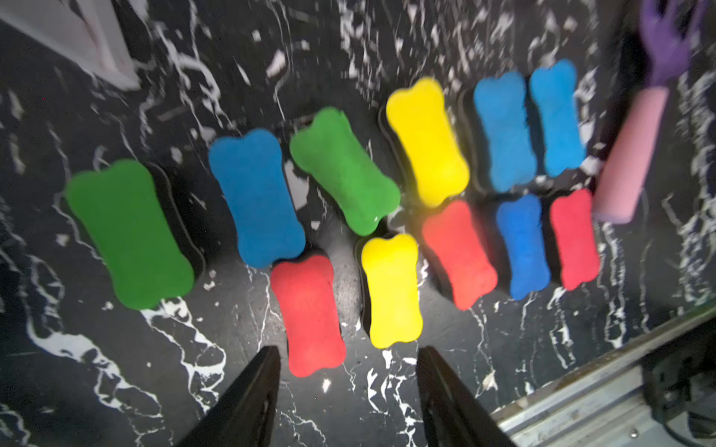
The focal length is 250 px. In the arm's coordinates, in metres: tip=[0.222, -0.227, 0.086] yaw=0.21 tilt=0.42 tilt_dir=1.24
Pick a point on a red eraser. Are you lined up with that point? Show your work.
Red eraser: pixel (302, 281)
Going straight down, the gripper lands at: (328, 294)
Error right in the image: about -0.016 m
Error up in the image: about 0.008 m
Image right, in the arm's axes = (cos(yaw), sin(yaw)) = (cos(0.21), sin(0.21)) = (0.978, 0.208)
Image up, in the arm's axes = (-sin(yaw), cos(yaw)) = (-0.208, 0.978)
Move = error right * image right + error up * image up = -0.016 * (0.978, 0.208) + 0.008 * (-0.208, 0.978) = (-0.017, 0.004) m
New position = tip + move = (0.222, -0.227) + (-0.017, 0.004) = (0.205, -0.223) m
Length of the move = sqrt((-0.017)^2 + 0.004^2) = 0.017 m
Lined up (within 0.02 m)? 0.017 < 0.02, so yes
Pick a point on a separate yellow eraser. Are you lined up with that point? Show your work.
Separate yellow eraser: pixel (418, 121)
Going straight down, the gripper lands at: (328, 294)
Error right in the image: about 0.057 m
Error up in the image: about 0.099 m
Image right, in the arm's axes = (cos(yaw), sin(yaw)) = (cos(0.21), sin(0.21)) = (0.978, 0.208)
Image up, in the arm's axes = (-sin(yaw), cos(yaw)) = (-0.208, 0.978)
Move = error right * image right + error up * image up = 0.057 * (0.978, 0.208) + 0.099 * (-0.208, 0.978) = (0.035, 0.109) m
New position = tip + move = (0.222, -0.227) + (0.035, 0.109) = (0.257, -0.118) m
Length of the move = sqrt(0.035^2 + 0.109^2) = 0.114 m
Lined up (within 0.02 m)? 0.114 >= 0.02, so no
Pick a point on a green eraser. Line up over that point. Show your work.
Green eraser: pixel (329, 154)
Going straight down, the gripper lands at: (328, 294)
Error right in the image: about 0.002 m
Error up in the image: about 0.079 m
Image right, in the arm's axes = (cos(yaw), sin(yaw)) = (cos(0.21), sin(0.21)) = (0.978, 0.208)
Image up, in the arm's axes = (-sin(yaw), cos(yaw)) = (-0.208, 0.978)
Move = error right * image right + error up * image up = 0.002 * (0.978, 0.208) + 0.079 * (-0.208, 0.978) = (-0.014, 0.078) m
New position = tip + move = (0.222, -0.227) + (-0.014, 0.078) = (0.208, -0.149) m
Length of the move = sqrt((-0.014)^2 + 0.078^2) = 0.079 m
Lined up before moving (within 0.02 m)? 0.079 >= 0.02, so no
